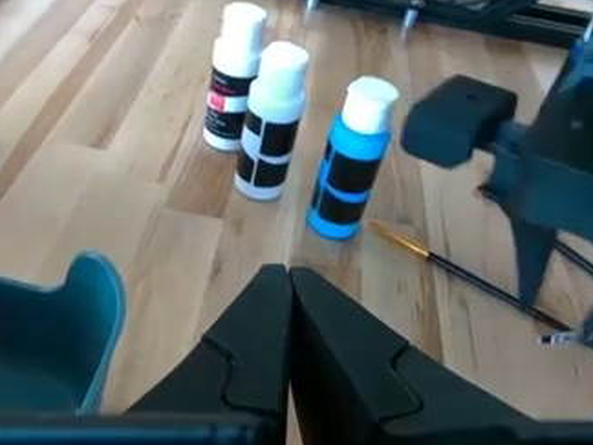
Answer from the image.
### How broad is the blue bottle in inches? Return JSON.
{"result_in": 1.3}

